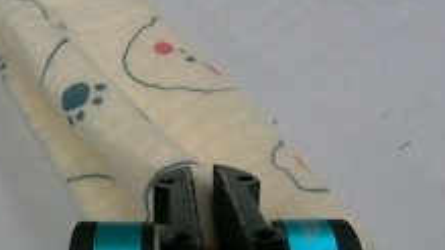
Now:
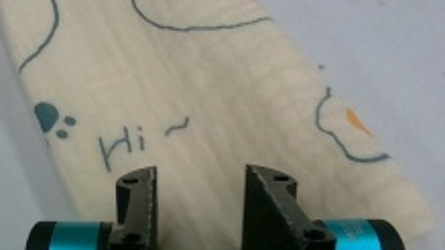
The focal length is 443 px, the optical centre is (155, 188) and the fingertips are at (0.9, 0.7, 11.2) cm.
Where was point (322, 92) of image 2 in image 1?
[275, 142]
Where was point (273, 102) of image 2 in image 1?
[238, 144]
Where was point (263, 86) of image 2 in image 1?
[230, 132]
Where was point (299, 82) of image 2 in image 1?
[258, 133]
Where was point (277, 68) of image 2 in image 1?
[241, 121]
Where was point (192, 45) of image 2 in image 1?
[173, 99]
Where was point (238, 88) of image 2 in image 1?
[210, 132]
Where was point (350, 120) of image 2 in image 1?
[298, 163]
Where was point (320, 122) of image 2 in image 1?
[274, 162]
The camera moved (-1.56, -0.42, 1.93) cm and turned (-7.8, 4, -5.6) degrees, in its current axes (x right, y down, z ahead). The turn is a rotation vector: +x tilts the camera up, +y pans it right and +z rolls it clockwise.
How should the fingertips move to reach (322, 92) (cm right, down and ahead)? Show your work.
In image 1: (275, 142)
Lens distortion: small
Without the rotation = (275, 142) rotated by (7.8, -4, 5.6) degrees = (251, 92)
Shift in x = 251 - 322 = -71 px
Pixels from centre = 251 - 155 = 96 px
Depth = (focal length * move right - pixels from centre * move ahead) / shift = (443 * (-1.56) - 96 * 1.93) / (-71) = (-691.08 - 185.28) / (-71) = -876.36 / (-71) = 12.3 cm
Right of the camera = (x - centre x) * depth / focal length = (322 - 155) * 12.3 / 443 = 4.6 cm
Down from the camera = (y - centre y) * depth / focal length = (92 - 188) * 12.3 / 443 = -2.7 cm
Offset = (right, down, depth) - fingertips = (4.6, -2.7, 12.3) - (0.9, 0.7, 11.2) = (3.7, -3.4, 1.1) cm
Between the fingers? no
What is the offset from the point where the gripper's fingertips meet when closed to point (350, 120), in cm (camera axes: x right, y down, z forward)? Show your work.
In image 1: (298, 163)
Lens distortion: small
Without the rotation = (298, 163) rotated by (7.8, -4, 5.6) degrees = (271, 115)
Shift in x = 271 - 350 = -79 px
Pixels from centre = 271 - 155 = 116 px
Depth = (focal length * move right - pixels from centre * move ahead) / shift = (443 * (-1.56) - 116 * 1.93) / (-79) = (-691.08 - 223.88) / (-79) = -914.96 / (-79) = 11.6 cm
Right of the camera = (x - centre x) * depth / focal length = (350 - 155) * 11.6 / 443 = 5.1 cm
Down from the camera = (y - centre y) * depth / focal length = (120 - 188) * 11.6 / 443 = -1.8 cm
Offset = (right, down, depth) - fingertips = (5.1, -1.8, 11.6) - (0.9, 0.7, 11.2) = (4.2, -2.5, 0.4) cm
Between the fingers? no
